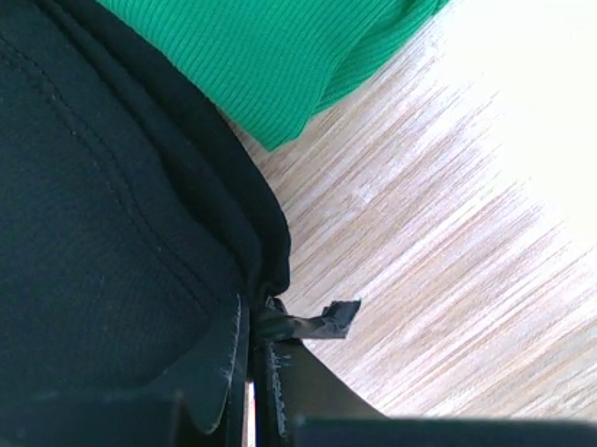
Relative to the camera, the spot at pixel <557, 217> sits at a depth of 6.3 inches.
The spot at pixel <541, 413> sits 6.9 inches from the camera.
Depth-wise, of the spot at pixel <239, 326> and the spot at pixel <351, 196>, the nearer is the spot at pixel <239, 326>.
